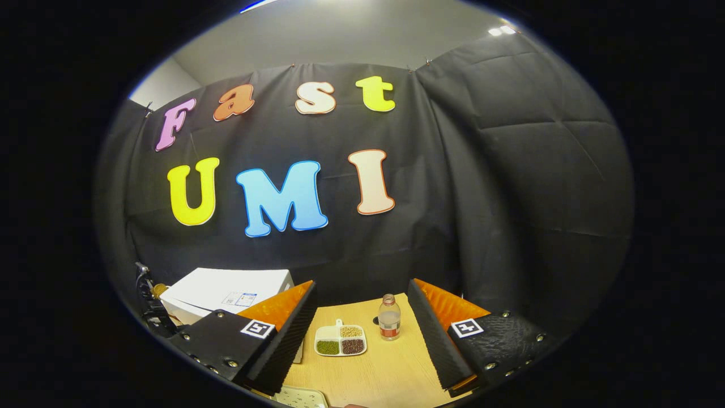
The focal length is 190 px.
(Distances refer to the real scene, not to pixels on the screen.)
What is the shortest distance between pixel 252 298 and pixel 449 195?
2.216 ft

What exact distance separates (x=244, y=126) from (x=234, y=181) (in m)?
0.243

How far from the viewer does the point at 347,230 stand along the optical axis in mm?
633

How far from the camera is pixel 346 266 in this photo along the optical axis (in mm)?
637

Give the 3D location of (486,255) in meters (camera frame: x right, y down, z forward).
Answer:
(0.388, 0.170, 0.452)

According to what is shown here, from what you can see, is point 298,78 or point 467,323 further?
point 298,78

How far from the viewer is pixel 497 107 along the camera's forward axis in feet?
1.039

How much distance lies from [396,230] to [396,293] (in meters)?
0.324

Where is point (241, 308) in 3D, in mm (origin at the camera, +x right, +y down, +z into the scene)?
(-266, 247, 263)

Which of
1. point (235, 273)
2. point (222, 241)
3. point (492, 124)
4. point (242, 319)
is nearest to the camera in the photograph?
point (242, 319)

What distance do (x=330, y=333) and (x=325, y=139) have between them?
0.735m

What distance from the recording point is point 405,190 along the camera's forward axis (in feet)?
2.140

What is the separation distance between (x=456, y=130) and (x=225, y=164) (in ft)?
2.667

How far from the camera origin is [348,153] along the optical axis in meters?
0.619

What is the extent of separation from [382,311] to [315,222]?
392 mm

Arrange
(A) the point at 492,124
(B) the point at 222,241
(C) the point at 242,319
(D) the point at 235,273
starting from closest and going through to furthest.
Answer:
(C) the point at 242,319 < (A) the point at 492,124 < (D) the point at 235,273 < (B) the point at 222,241

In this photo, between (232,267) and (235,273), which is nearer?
(235,273)

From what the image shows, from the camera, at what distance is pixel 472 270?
48.9 centimetres

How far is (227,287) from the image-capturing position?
332 millimetres

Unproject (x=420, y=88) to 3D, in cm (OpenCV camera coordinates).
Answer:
(24.2, -57.5, 56.9)

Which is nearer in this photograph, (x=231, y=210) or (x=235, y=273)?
(x=235, y=273)

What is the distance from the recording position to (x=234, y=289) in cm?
32.8

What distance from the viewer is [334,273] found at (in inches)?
24.73
